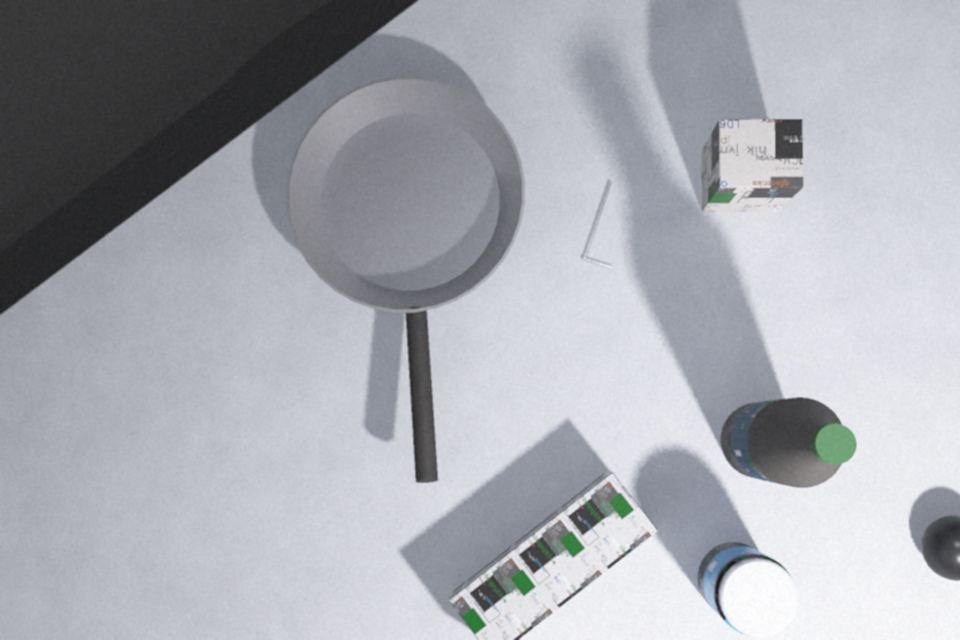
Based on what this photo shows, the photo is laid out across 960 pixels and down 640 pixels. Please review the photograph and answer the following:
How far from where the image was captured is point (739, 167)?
3.435 ft

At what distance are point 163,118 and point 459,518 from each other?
53.2 centimetres

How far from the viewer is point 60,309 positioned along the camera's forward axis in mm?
1190

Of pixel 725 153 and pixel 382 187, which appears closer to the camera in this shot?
pixel 725 153

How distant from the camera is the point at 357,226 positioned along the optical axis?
117.8 cm

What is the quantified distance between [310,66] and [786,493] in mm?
734

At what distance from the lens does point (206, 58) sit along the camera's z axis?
117.5cm

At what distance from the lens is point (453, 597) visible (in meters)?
1.072

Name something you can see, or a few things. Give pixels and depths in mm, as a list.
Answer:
- jar (747, 589): 992 mm
- bottle (787, 441): 914 mm

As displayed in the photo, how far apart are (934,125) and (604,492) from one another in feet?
1.663

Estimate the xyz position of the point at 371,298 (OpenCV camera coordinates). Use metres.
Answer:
(-0.109, -0.022, 1.140)

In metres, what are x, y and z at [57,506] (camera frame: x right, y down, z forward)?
(-0.434, 0.192, 1.170)

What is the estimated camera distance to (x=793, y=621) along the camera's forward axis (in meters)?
1.120

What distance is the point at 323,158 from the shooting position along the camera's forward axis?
1.176 m

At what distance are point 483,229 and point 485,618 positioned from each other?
38.7 centimetres

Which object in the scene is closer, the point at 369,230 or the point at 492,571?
the point at 492,571

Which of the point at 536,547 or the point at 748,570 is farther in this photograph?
the point at 536,547

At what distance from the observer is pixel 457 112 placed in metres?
1.167
